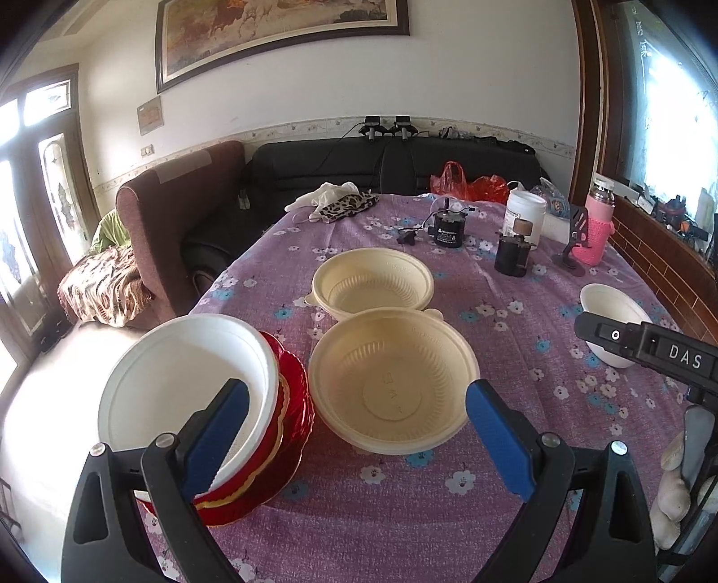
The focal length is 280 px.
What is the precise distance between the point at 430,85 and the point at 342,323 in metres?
1.74

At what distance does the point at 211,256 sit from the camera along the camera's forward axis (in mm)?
1221

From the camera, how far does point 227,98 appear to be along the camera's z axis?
138.9 centimetres

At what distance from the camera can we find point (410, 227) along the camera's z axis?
1.863 ft

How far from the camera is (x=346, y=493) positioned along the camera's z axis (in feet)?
0.59

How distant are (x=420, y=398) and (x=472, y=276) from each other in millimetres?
240

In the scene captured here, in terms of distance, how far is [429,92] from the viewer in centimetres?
129.2

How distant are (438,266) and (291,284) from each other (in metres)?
0.24

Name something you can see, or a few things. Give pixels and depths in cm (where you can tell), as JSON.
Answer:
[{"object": "brick-patterned sill", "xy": [663, 264]}, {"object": "black sofa", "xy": [391, 168], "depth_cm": 137.7}, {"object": "framed painting", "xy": [282, 38]}]

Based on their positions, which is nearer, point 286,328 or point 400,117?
point 286,328

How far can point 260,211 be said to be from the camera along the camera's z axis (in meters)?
1.54

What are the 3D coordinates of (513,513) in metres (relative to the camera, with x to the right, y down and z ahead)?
(0.127, 0.172, 0.148)

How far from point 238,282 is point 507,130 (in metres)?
1.85

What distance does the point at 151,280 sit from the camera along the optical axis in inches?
44.25

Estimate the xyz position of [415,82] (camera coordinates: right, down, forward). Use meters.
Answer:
(0.353, -1.347, 1.263)

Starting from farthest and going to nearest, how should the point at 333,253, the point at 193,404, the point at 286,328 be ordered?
the point at 333,253 > the point at 286,328 > the point at 193,404

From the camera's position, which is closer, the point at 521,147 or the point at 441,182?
the point at 441,182

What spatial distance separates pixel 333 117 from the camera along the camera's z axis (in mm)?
1473
